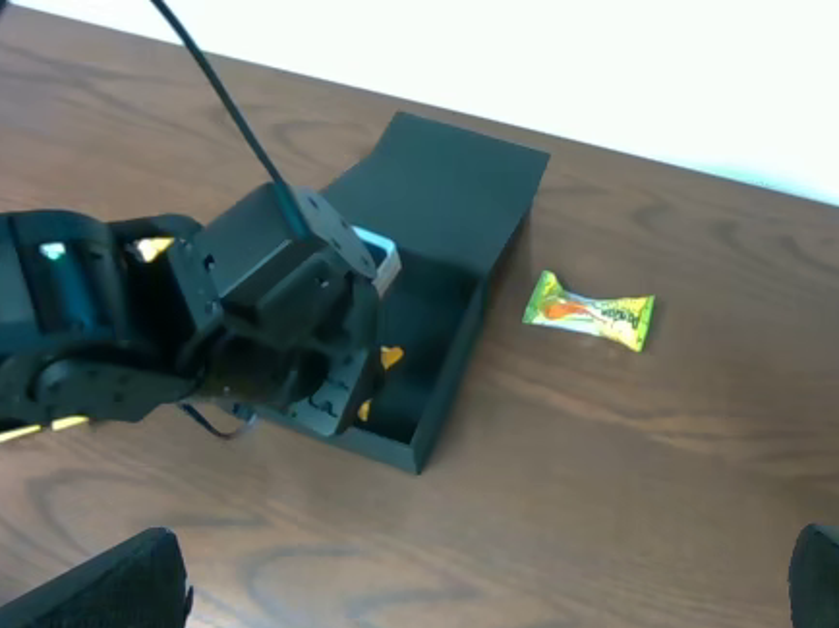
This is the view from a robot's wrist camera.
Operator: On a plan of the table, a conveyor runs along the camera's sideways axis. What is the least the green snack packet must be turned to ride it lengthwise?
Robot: 20°
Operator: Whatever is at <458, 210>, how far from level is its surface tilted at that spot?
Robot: 28°
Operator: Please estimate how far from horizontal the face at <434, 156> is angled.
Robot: 1°
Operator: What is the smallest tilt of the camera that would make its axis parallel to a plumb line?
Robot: 30°
